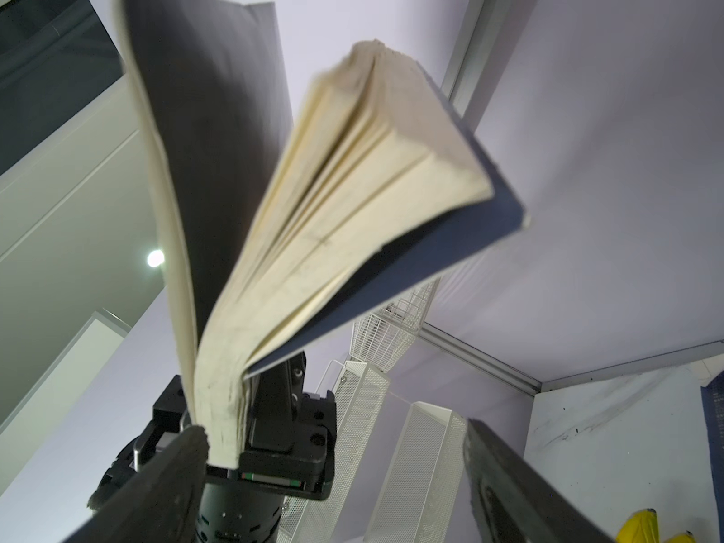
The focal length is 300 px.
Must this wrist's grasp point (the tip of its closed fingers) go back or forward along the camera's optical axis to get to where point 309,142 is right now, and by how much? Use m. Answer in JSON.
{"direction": "back", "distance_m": 0.043}

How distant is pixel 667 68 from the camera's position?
0.799 feet

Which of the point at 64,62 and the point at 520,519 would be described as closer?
the point at 520,519

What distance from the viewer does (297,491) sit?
6.12 inches

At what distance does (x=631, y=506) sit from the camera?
0.42 m

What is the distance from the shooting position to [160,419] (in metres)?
0.16

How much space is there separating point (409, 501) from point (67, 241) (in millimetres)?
1916

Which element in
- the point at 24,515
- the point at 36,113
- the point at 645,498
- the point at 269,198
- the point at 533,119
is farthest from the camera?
the point at 36,113

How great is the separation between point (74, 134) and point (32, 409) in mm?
1200

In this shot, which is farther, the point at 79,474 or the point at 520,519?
the point at 79,474

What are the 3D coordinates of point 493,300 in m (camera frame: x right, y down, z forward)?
(0.231, 0.047, 0.577)

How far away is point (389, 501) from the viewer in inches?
23.94

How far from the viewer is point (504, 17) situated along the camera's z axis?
23.5 centimetres

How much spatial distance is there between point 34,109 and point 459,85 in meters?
1.92

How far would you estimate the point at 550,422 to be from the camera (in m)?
0.63

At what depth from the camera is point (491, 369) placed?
77.3 centimetres

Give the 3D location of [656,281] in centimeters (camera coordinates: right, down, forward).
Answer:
(34.5, 1.0, 40.1)

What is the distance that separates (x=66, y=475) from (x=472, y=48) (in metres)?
1.01

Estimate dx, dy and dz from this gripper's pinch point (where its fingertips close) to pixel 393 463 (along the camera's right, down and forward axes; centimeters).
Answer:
(7.2, 31.8, 55.1)

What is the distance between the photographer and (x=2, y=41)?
107.8cm

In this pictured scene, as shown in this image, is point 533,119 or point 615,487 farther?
point 615,487

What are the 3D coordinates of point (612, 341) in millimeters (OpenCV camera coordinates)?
(387, 101, 525)

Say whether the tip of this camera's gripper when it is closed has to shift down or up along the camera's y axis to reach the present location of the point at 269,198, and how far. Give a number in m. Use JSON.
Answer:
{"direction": "up", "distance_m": 0.062}

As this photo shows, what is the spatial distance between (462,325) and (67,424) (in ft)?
3.06

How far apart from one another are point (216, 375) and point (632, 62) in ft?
1.11

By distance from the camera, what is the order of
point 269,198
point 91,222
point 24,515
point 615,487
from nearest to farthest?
point 269,198
point 615,487
point 24,515
point 91,222

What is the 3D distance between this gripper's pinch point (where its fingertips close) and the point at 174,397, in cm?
12.4
